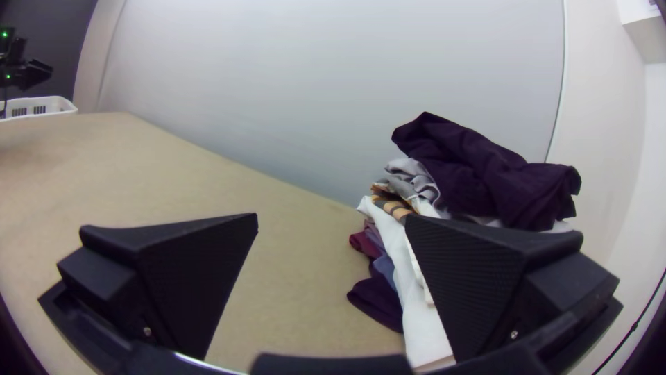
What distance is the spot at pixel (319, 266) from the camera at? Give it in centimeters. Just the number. 30.9
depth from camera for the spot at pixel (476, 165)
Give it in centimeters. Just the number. 22.4
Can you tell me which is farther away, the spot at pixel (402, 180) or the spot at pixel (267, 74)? spot at pixel (267, 74)
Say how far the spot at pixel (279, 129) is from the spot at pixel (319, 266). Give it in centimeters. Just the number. 40.7
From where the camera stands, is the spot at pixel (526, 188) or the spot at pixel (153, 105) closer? spot at pixel (526, 188)
